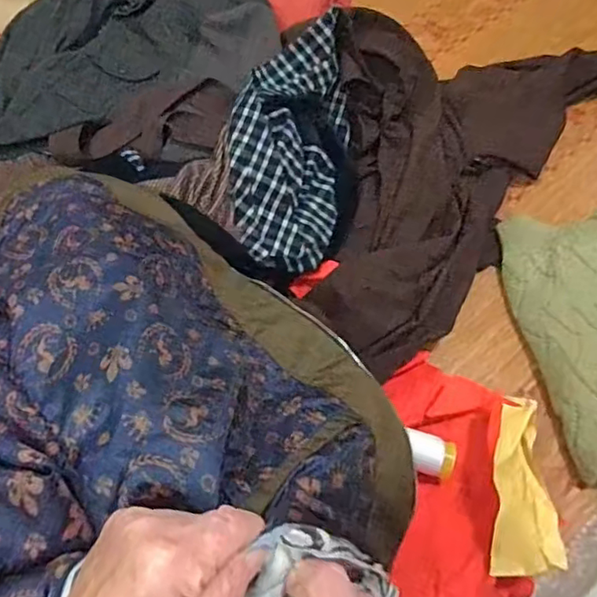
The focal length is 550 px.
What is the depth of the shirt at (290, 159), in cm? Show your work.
Endpoints: (306, 25), (306, 274)
Actual span ≈ 32.9 cm
Span in pixels = 274 − 25 = 249 px
Distance from the camera = focal length × actual span ÷ span in pixels = 550 × 32.9 ÷ 249 = 72.7 cm
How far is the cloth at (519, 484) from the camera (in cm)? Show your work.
Endpoints: (529, 400), (528, 578)
Actual span ≈ 18.0 cm
Span in pixels = √((529 − 528)² + (578 − 400)²) = 178 px
Distance from the camera = focal length × actual span ÷ span in pixels = 550 × 18.0 ÷ 178 = 55.6 cm
